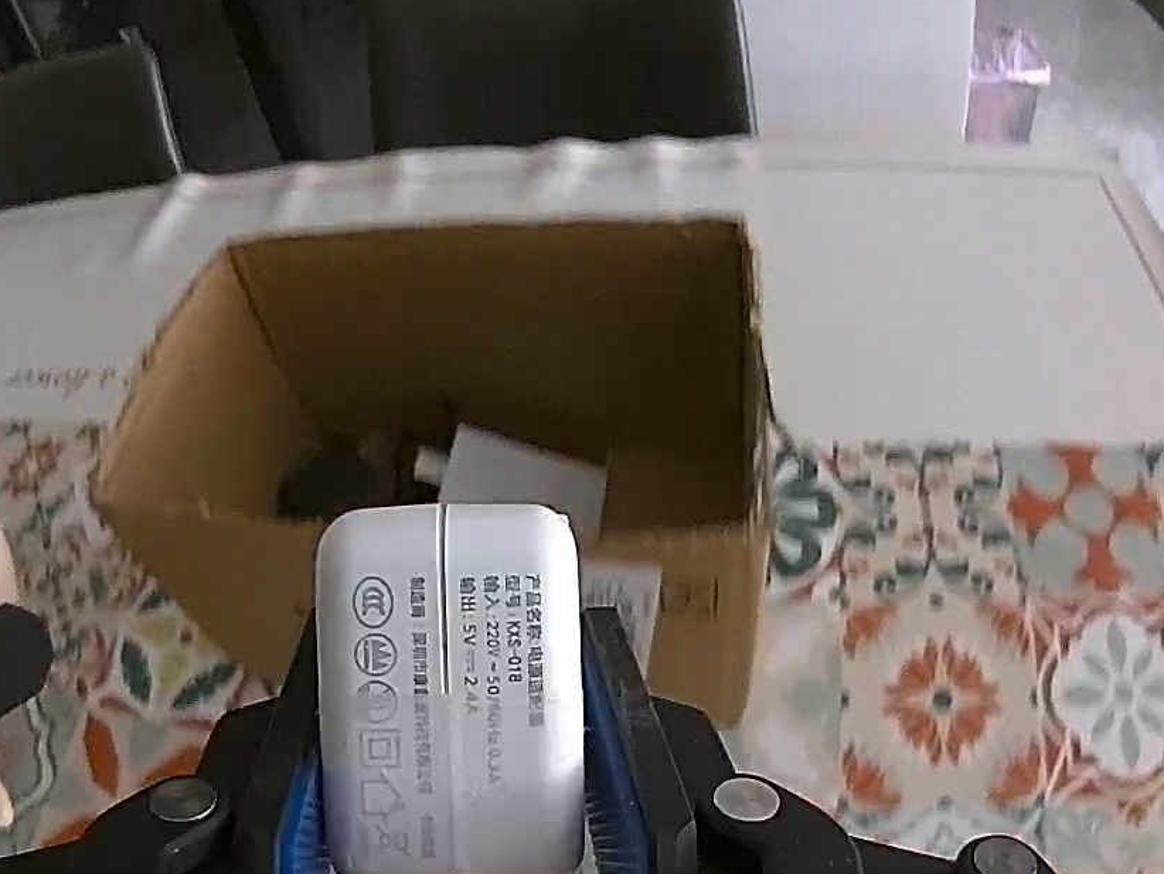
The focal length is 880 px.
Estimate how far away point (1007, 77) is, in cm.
148.6
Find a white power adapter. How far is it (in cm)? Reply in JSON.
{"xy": [443, 612], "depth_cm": 8.6}
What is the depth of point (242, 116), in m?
1.863
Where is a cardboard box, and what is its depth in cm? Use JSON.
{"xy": [608, 343], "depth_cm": 37.7}
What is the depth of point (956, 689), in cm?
32.0
